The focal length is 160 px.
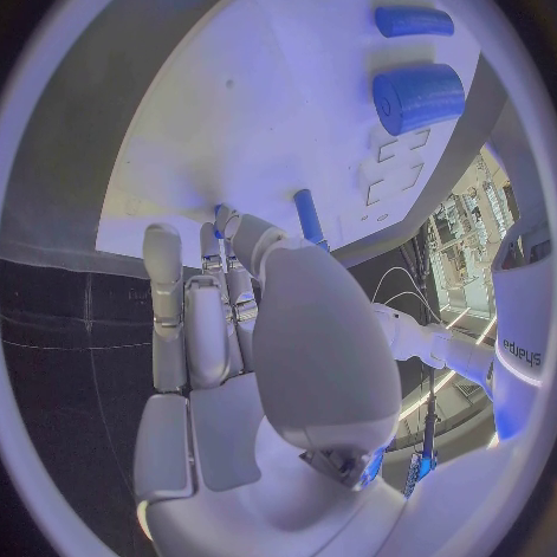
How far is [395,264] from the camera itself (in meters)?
0.641

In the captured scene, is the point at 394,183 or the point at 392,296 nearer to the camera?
the point at 394,183

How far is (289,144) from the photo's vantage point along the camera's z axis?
0.100 m

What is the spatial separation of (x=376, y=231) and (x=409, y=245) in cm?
51.5

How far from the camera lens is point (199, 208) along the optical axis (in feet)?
0.438

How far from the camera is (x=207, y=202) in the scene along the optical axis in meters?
0.131

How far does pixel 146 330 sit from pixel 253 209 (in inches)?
28.01

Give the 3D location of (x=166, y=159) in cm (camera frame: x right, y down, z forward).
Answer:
(-7.4, -6.4, 7.8)

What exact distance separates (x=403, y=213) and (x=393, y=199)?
0.110 metres

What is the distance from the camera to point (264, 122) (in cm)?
8.1

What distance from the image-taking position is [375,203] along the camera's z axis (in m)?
0.200

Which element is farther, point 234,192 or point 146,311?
point 146,311

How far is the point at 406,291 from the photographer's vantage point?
620 millimetres

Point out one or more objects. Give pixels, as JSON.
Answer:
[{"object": "small blue peg", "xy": [218, 233]}]

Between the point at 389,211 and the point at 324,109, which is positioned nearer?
the point at 324,109

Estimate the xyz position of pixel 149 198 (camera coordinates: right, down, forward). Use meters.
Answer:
(-0.105, -0.053, 0.098)

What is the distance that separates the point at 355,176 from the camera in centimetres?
14.5

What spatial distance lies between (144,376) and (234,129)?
786 mm
